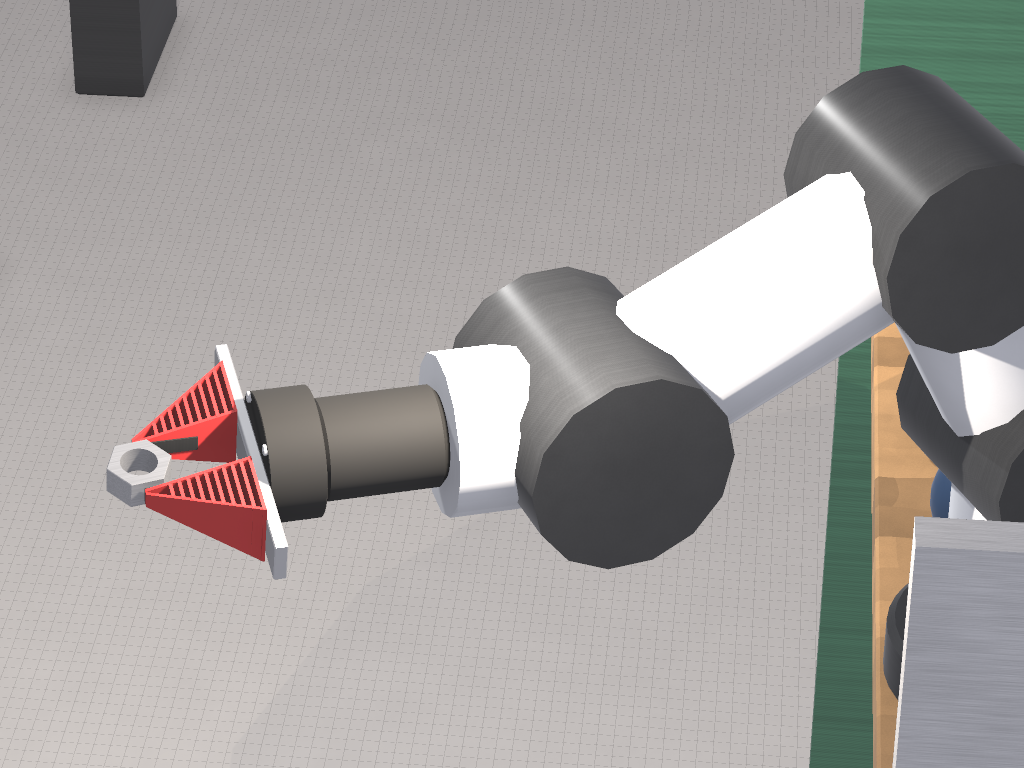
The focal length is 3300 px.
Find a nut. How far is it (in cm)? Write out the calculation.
Position in the image: (136, 460)
Edges: (119, 499), (153, 445)
Apparent span = √((153 − 119)² + (499 − 445)²) = 64 px
Actual span ≈ 2.9 cm
Distance from the camera = focal length × actual span ÷ apparent span = 3300 × 2.9 ÷ 64 = 149.5 cm
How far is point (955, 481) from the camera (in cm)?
162.9
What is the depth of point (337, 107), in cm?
414.7
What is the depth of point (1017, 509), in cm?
158.8
